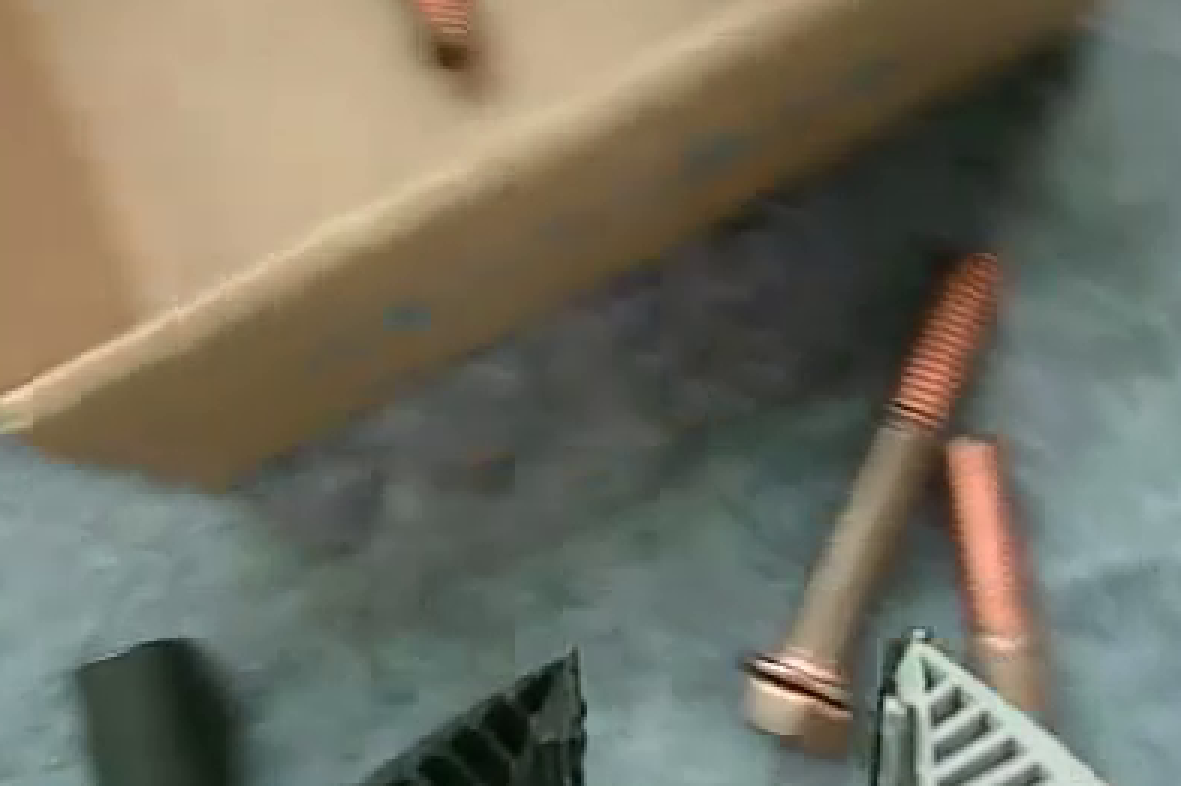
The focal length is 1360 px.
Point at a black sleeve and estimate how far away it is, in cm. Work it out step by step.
Location: (161, 757)
Edges: (94, 785), (239, 758)
Apparent size = sqrt((239 - 94)^2 + (785 - 758)^2) = 147 px
True size: about 2.1 cm
Distance = focal length * true size / apparent size = 1360 * 2.1 / 147 = 19.4 cm
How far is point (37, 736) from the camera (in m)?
0.21
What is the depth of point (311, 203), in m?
0.21
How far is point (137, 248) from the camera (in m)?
0.22
